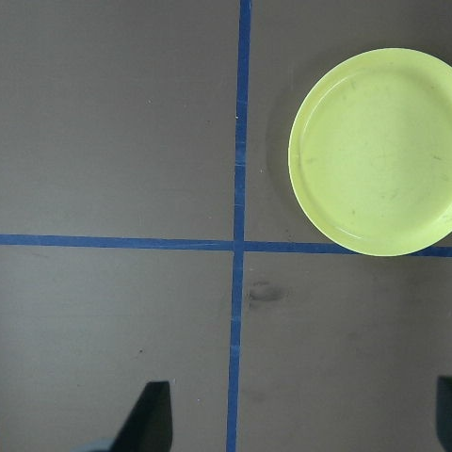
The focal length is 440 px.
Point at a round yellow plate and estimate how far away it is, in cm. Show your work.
Location: (390, 143)
Edges: (382, 255), (396, 48)
Apparent size = √((396 − 382)² + (255 − 48)²) = 207 px
Physical size ≈ 18.6 cm
Depth = focal length × physical size / apparent size = 440 × 18.6 / 207 = 39.5 cm
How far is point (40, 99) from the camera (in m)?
0.387
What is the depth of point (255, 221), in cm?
41.4
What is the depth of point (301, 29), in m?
0.387
